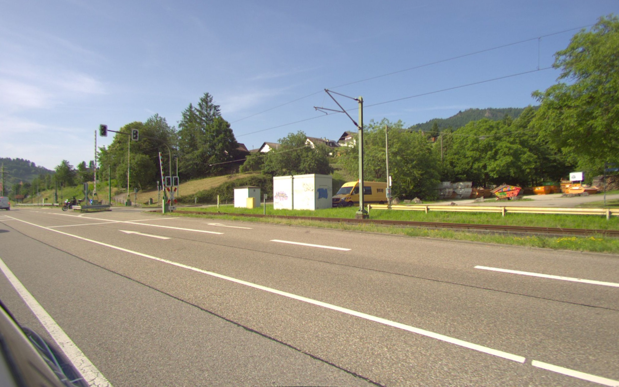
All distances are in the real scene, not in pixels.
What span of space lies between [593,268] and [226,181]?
2675 inches

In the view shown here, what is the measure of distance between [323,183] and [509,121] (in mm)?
64193

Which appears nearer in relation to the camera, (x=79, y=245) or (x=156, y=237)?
(x=79, y=245)

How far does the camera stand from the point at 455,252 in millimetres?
8140

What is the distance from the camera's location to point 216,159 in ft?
253

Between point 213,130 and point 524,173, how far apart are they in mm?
65166

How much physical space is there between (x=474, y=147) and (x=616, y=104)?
39539mm

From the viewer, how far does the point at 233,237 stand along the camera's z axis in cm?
1174

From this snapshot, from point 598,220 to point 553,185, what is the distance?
55.1 meters

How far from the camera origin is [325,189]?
2781 cm

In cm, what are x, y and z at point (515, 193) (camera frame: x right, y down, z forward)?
(2521, 14, 3851)

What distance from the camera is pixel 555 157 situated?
199ft

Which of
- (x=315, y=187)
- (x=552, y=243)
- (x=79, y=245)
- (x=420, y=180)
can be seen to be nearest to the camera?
(x=552, y=243)

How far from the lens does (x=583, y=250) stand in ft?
24.9

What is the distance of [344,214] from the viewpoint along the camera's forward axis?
75.6 ft

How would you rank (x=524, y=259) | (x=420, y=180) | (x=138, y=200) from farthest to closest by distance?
1. (x=138, y=200)
2. (x=420, y=180)
3. (x=524, y=259)

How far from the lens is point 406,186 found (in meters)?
47.2

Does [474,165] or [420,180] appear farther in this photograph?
[474,165]

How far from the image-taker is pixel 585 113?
21.0 m

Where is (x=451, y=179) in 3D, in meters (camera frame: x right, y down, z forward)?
(25.76, -2.27, 56.27)

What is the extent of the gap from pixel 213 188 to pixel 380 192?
142 ft

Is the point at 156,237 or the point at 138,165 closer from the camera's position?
the point at 156,237

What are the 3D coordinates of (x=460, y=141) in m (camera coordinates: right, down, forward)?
(30.40, -9.75, 62.77)
